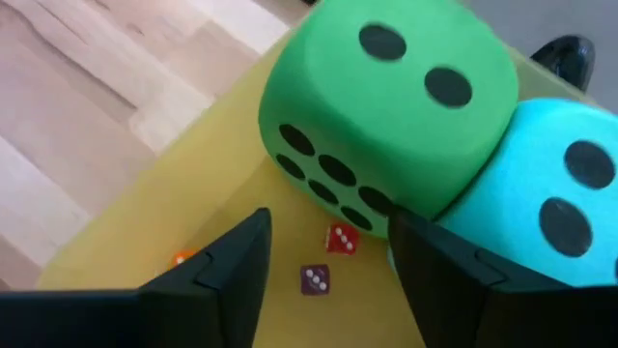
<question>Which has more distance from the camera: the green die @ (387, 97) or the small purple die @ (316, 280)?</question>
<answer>The small purple die.</answer>
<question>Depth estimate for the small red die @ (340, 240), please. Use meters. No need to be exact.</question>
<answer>0.16 meters.</answer>
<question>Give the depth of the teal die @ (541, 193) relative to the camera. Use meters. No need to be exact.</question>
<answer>0.10 meters.</answer>
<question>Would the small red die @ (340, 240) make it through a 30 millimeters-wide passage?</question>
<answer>Yes.</answer>
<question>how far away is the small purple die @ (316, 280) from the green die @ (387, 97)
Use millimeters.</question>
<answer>97 millimeters.</answer>
